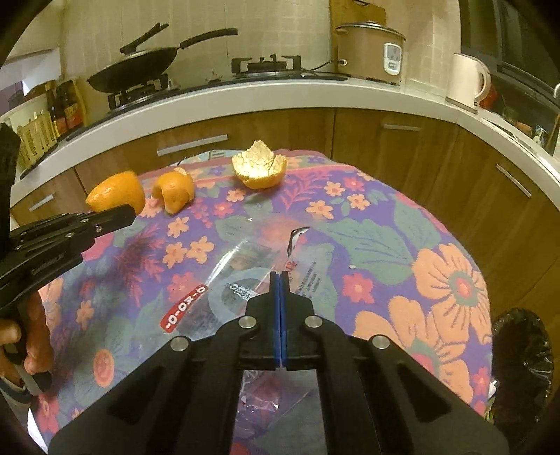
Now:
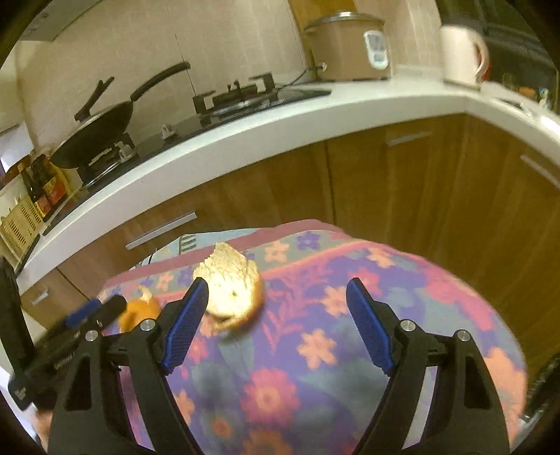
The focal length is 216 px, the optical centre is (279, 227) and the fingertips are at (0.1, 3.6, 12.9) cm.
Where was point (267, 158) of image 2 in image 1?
[292, 108]
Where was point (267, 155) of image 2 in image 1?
[292, 106]
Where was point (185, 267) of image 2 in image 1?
[215, 166]
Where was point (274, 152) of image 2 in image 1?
[298, 105]
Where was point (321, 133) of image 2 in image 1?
[335, 102]
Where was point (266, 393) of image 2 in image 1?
[279, 232]
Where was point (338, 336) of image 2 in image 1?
[335, 206]
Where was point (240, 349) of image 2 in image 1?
[261, 207]
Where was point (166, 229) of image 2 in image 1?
[198, 144]
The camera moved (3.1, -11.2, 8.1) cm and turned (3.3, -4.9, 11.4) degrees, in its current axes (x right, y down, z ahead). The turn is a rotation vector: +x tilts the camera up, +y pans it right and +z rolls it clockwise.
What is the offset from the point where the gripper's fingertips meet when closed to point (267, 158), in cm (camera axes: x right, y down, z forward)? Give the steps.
Same point in image 1: (292, 108)
Lens distortion: too large to triangulate
Depth by eye ≈ 30.9 cm
Right of the camera ≈ -1.8 cm
Down from the camera ≈ -10.3 cm
Offset = (right, down, depth) - fingertips = (-1.8, -10.3, 30.9) - (0.1, 3.6, 12.9) = (-1.9, -13.9, 18.0) cm
Is that point where the fingertips would close? no
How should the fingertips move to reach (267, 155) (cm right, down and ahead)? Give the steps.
Same point in image 1: (292, 106)
Lens distortion: too large to triangulate
Depth by eye ≈ 29.5 cm
Right of the camera ≈ -1.7 cm
Down from the camera ≈ -10.3 cm
Offset = (right, down, depth) - fingertips = (-1.7, -10.3, 29.5) - (0.1, 3.6, 12.9) = (-1.8, -13.9, 16.6) cm
Is that point where the fingertips would close? no
